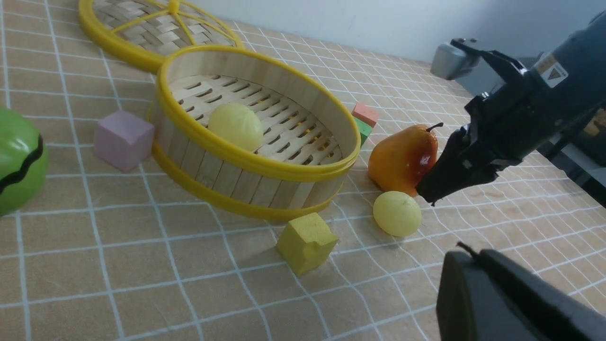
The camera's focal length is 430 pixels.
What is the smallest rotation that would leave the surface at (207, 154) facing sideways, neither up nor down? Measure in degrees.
3
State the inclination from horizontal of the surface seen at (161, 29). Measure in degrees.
13
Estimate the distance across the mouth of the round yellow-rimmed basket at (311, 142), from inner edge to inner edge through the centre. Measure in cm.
21
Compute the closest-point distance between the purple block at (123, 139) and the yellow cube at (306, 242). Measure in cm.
14
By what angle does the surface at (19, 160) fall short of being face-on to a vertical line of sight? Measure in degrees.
51
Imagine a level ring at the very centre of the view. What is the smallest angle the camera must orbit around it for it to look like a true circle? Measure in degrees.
57
